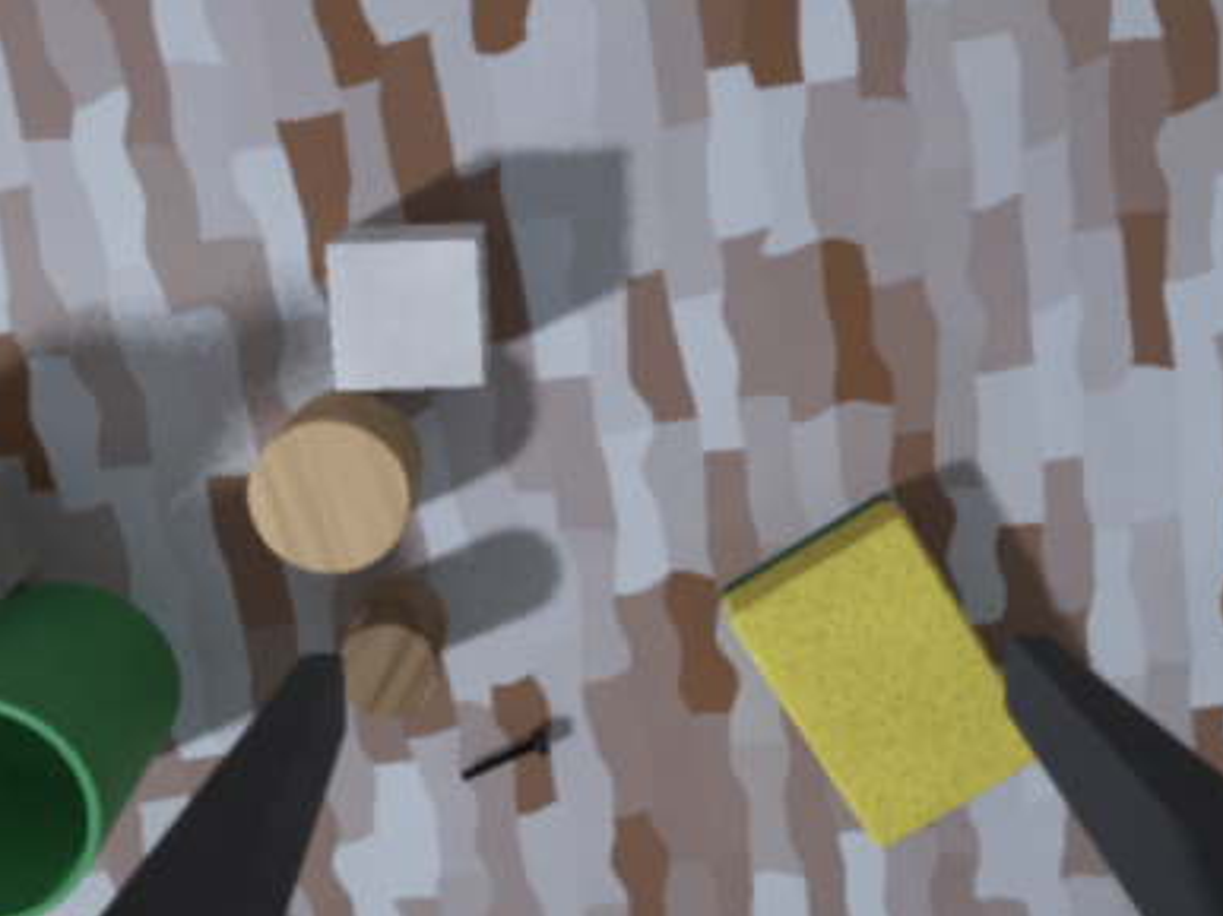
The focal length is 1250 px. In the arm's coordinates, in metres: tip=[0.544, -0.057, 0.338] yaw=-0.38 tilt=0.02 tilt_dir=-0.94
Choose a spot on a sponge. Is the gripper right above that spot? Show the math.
Sponge: pixel (879, 670)
Where the gripper would land: (590, 274)
Gap right in the picture ≈ 0.093 m
Gap up in the picture ≈ -0.131 m
Picture right, in the arm's axes = (cos(yaw), sin(yaw)) = (cos(-0.38), sin(-0.38)) = (0.929, -0.371)
Picture up, in the arm's axes = (-sin(yaw), cos(yaw)) = (0.371, 0.929)
Move = gap right · picture right + gap up · picture up = 0.093 · (0.929, -0.371) + (-0.131) · (0.371, 0.929) = (0.038, -0.156) m
New position = tip + move = (0.544, -0.057) + (0.038, -0.156) = (0.582, -0.213) m
Distance to move = √(0.038² + (-0.156)²) = 0.161 m
Lined up (within 0.02 m)? 0.161 ≥ 0.02, so no
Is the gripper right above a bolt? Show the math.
Bolt: pixel (511, 755)
Where the gripper would land: (590, 274)
Gap right in the picture ≈ -0.030 m
Gap up in the picture ≈ -0.169 m
Picture right, in the arm's axes = (cos(yaw), sin(yaw)) = (cos(-0.38), sin(-0.38)) = (0.929, -0.371)
Picture up, in the arm's axes = (-sin(yaw), cos(yaw)) = (0.371, 0.929)
Move = gap right · picture right + gap up · picture up = -0.030 · (0.929, -0.371) + (-0.169) · (0.371, 0.929) = (-0.091, -0.146) m
New position = tip + move = (0.544, -0.057) + (-0.091, -0.146) = (0.453, -0.203) m
Distance to move = √((-0.091)² + (-0.146)²) = 0.172 m
Lined up (within 0.02 m)? 0.172 ≥ 0.02, so no
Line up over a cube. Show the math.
Cube: pixel (410, 305)
Where the gripper would land: (590, 274)
Gap right in the picture ≈ -0.053 m
Gap up in the picture ≈ -0.002 m
Picture right, in the arm's axes = (cos(yaw), sin(yaw)) = (cos(-0.38), sin(-0.38)) = (0.929, -0.371)
Picture up, in the arm's axes = (-sin(yaw), cos(yaw)) = (0.371, 0.929)
Move = gap right · picture right + gap up · picture up = -0.053 · (0.929, -0.371) + (-0.002) · (0.371, 0.929) = (-0.050, 0.018) m
New position = tip + move = (0.544, -0.057) + (-0.050, 0.018) = (0.494, -0.039) m
Distance to move = √((-0.050)² + 0.018²) = 0.053 m
Lined up already (within 0.02 m)? 0.053 ≥ 0.02, so no
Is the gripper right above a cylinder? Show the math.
Cylinder: pixel (337, 483)
Where the gripper would land: (590, 274)
Gap right in the picture ≈ -0.079 m
Gap up in the picture ≈ -0.058 m
Picture right, in the arm's axes = (cos(yaw), sin(yaw)) = (cos(-0.38), sin(-0.38)) = (0.929, -0.371)
Picture up, in the arm's axes = (-sin(yaw), cos(yaw)) = (0.371, 0.929)
Move = gap right · picture right + gap up · picture up = -0.079 · (0.929, -0.371) + (-0.058) · (0.371, 0.929) = (-0.095, -0.025) m
New position = tip + move = (0.544, -0.057) + (-0.095, -0.025) = (0.449, -0.082) m
Distance to move = √((-0.095)² + (-0.025)²) = 0.098 m
Lined up (within 0.02 m)? 0.098 ≥ 0.02, so no
